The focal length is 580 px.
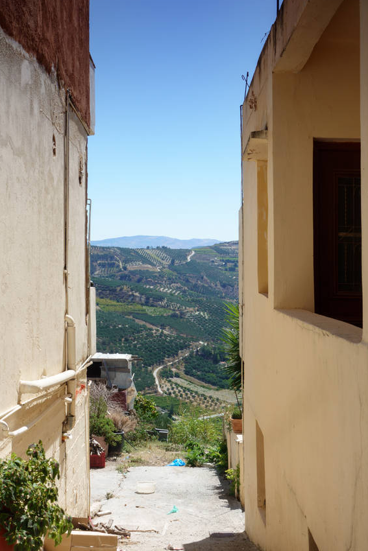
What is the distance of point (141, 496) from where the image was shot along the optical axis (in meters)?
13.7

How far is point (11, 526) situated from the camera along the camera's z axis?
3886mm

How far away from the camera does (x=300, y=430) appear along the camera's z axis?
453cm

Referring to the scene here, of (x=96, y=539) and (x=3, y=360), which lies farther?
(x=96, y=539)

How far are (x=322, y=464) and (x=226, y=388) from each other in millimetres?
58927

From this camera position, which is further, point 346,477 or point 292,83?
point 292,83

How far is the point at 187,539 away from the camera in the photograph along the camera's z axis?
30.3 ft

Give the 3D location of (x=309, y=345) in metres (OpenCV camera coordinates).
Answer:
(0.90, 0.50, 4.17)

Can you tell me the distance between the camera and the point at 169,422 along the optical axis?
2861cm

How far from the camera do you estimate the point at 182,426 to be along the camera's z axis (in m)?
25.8

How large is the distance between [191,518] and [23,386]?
7.33m

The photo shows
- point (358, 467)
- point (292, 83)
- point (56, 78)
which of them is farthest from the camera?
point (56, 78)

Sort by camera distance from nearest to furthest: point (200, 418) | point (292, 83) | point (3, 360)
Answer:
point (3, 360), point (292, 83), point (200, 418)

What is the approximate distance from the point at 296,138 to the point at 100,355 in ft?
72.4

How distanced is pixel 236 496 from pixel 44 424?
8351mm

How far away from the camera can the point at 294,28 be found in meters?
4.94

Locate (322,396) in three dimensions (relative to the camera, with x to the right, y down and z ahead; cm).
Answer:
(89, 78, 375)

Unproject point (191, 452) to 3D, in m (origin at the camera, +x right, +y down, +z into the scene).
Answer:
(0.26, 6.05, 19.71)

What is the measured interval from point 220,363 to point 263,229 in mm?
63247

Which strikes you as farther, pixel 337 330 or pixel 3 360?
pixel 3 360

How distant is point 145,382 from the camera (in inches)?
2184

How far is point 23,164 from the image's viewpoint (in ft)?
18.0

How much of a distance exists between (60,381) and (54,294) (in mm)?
1056
